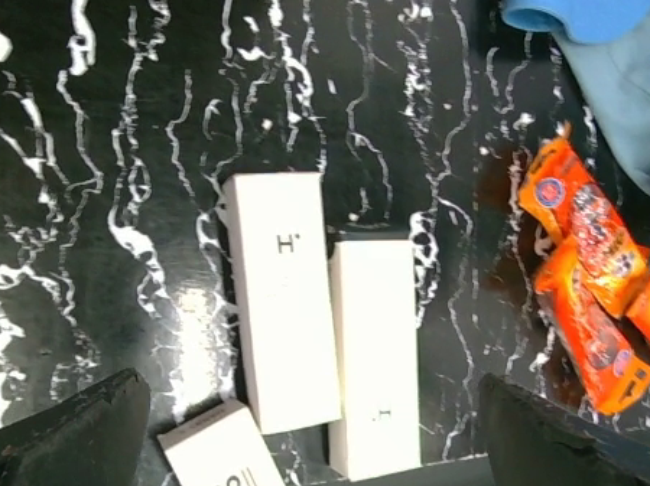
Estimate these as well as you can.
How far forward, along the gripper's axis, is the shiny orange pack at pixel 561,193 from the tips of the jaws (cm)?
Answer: Close to 29.9 cm.
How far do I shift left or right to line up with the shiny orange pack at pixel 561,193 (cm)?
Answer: Roughly 19.9 cm right.
